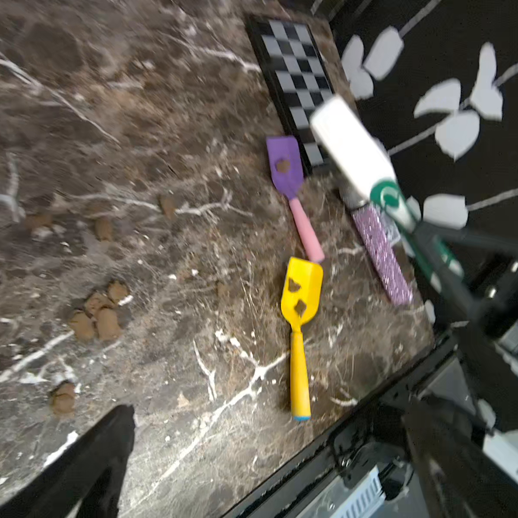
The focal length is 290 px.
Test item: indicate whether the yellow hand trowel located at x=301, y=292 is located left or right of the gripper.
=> right
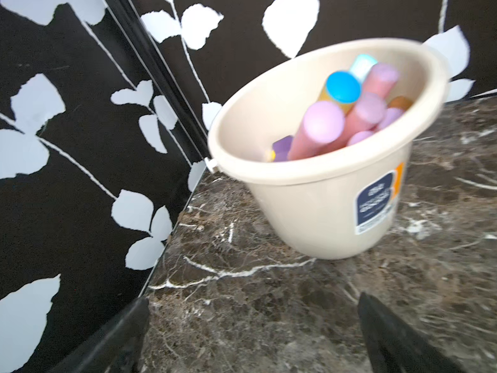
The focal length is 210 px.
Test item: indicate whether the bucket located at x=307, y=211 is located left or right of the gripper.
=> right
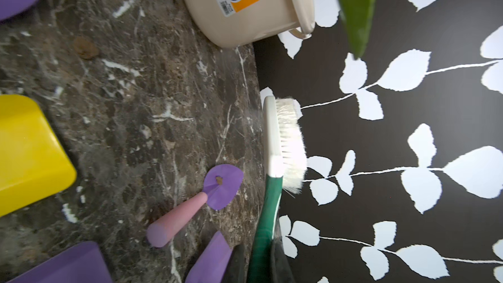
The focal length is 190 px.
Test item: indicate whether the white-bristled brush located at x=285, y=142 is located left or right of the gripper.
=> right
